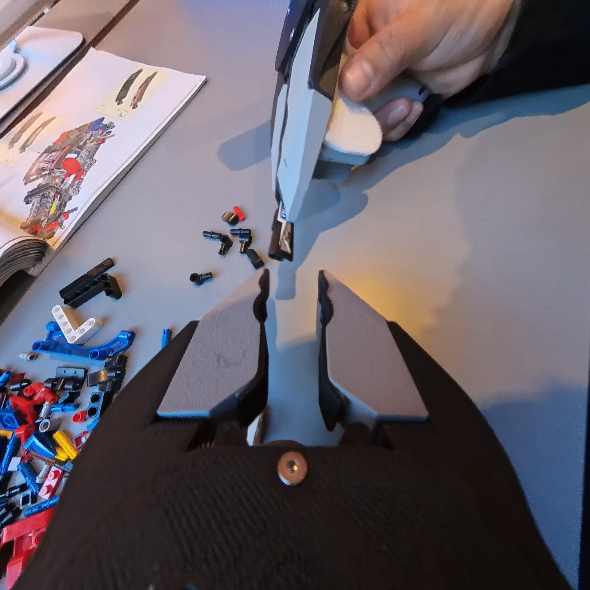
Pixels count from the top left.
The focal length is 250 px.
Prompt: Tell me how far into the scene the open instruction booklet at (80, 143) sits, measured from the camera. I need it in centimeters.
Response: about 26.9 cm

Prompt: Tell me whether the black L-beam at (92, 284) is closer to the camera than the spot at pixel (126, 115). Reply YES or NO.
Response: YES

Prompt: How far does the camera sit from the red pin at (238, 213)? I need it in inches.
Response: about 8.1 in

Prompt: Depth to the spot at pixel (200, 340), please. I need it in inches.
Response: about 3.4 in

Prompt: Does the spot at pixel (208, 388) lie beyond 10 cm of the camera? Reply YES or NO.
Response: NO

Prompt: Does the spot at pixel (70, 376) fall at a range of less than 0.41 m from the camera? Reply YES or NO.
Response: YES

